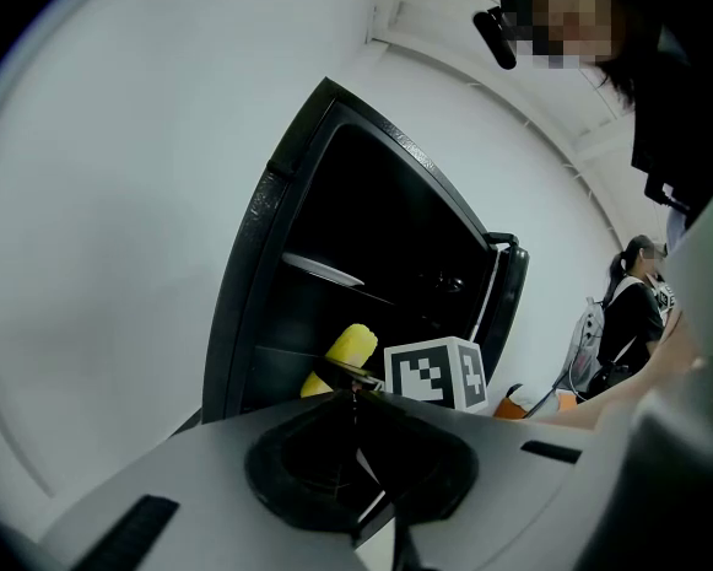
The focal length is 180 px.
Prompt: how far is it the spot at (501, 280) to the spot at (405, 394)
Measure in meters.
Response: 0.28

Prompt: State how much farther from the camera the spot at (387, 380) is than the spot at (255, 278). Measure in meters.
Response: 0.04

Prompt: depth from camera for the spot at (275, 341)
Measure in meters.
Response: 0.42

Prompt: Give me the depth of the spot at (227, 294). Measure in meters.
Response: 0.11

Prompt: What's the distance to the spot at (501, 280) from the camera position, in meters?
Response: 0.28

